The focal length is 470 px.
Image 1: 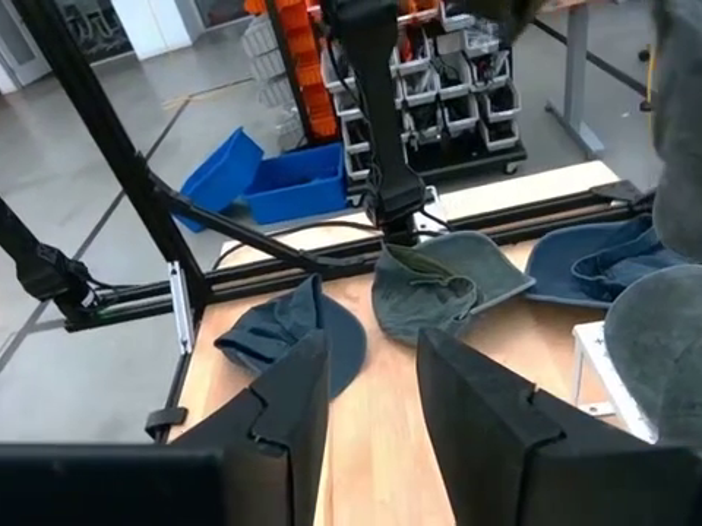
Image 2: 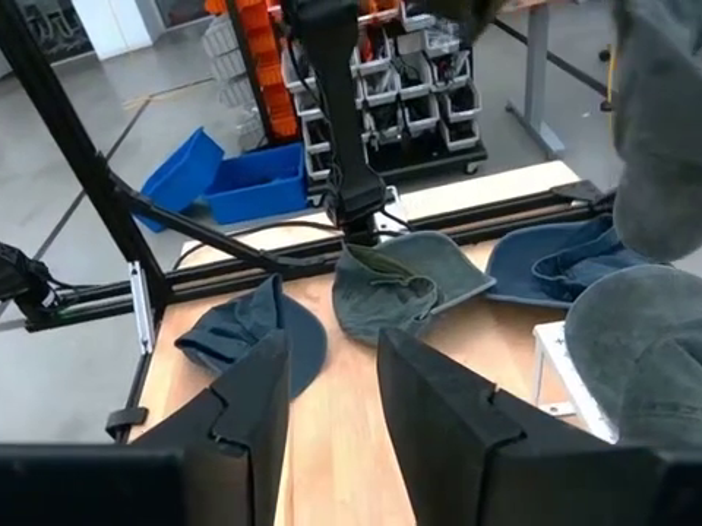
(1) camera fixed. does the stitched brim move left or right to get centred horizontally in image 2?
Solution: left
